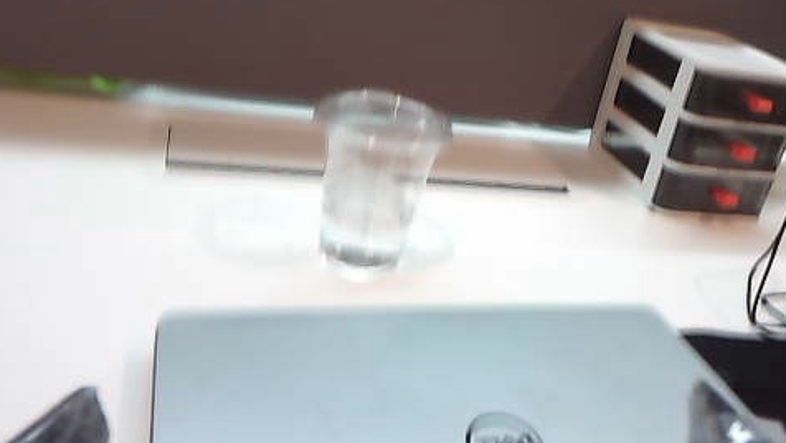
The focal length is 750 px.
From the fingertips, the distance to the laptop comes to 0.307 m.
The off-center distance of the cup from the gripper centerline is 0.054 m to the left.
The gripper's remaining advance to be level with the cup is 0.341 m.
